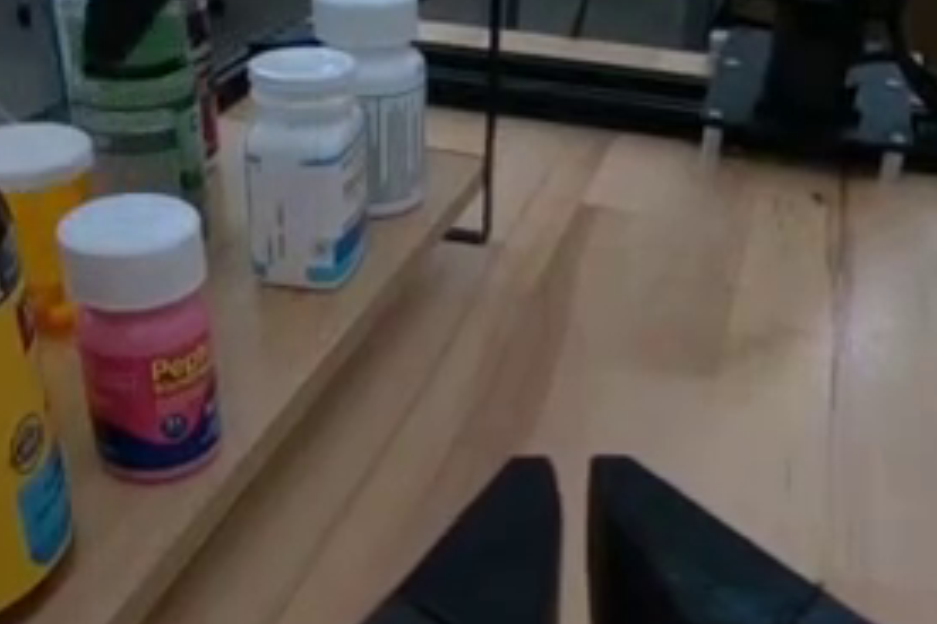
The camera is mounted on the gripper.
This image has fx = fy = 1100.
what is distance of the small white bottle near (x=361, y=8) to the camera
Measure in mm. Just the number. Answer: 439
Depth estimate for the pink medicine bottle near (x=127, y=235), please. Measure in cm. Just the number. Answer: 29.3
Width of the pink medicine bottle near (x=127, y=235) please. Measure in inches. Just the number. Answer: 1.4
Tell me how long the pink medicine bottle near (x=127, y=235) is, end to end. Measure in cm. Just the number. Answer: 8.3
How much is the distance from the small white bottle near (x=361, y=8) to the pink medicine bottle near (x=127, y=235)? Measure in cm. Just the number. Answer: 18.5
